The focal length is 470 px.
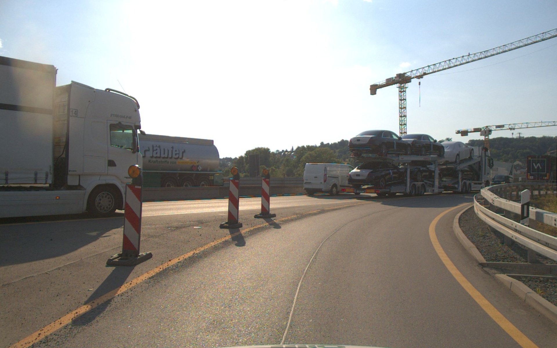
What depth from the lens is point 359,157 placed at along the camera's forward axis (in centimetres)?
2767

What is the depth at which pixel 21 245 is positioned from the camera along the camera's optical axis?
879 centimetres

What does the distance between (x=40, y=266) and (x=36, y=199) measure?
20.2ft

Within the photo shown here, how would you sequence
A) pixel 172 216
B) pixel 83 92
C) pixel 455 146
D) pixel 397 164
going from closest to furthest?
pixel 83 92 → pixel 172 216 → pixel 397 164 → pixel 455 146

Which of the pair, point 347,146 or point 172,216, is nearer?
point 172,216

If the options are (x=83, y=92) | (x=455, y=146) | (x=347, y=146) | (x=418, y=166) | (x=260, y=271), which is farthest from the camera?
(x=455, y=146)

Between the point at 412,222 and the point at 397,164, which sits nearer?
the point at 412,222

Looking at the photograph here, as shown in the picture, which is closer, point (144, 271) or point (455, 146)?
point (144, 271)

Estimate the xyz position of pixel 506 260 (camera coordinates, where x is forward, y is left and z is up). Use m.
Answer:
(8.36, -3.99, -1.52)

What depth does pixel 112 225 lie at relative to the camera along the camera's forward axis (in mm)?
12088

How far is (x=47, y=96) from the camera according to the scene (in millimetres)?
12624

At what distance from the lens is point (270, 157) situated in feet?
49.2

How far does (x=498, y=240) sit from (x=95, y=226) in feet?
31.4

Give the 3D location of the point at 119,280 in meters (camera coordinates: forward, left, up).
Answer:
(6.31, 2.21, -1.40)

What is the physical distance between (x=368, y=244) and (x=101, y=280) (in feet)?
17.8

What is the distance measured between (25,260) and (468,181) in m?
34.5

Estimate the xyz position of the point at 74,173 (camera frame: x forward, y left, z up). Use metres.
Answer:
(13.30, 5.91, -0.07)

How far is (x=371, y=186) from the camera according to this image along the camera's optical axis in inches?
1119

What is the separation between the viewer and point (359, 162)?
29.0 m

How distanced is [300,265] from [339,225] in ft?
18.3

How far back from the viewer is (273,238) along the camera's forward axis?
405 inches

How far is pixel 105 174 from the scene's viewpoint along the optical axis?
14.0 meters

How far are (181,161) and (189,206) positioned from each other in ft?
34.7
